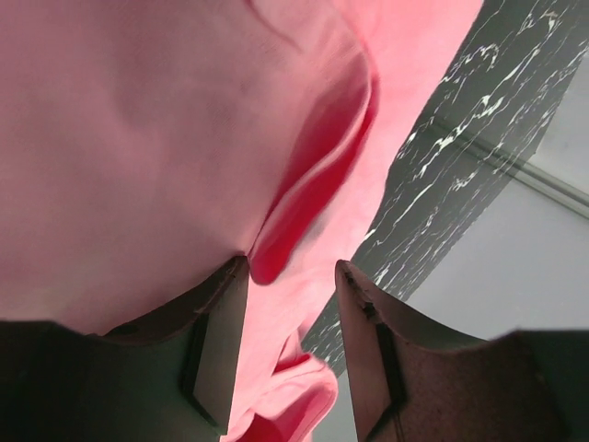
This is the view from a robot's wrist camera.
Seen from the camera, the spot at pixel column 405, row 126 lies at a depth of 0.16 m.
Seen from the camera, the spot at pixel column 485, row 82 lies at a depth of 0.25 m.
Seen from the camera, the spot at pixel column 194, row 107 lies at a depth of 0.10 m.
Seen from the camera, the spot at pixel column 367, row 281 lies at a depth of 0.12 m.
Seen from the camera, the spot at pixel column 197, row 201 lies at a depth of 0.11 m.
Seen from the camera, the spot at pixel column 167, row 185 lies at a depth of 0.10 m.
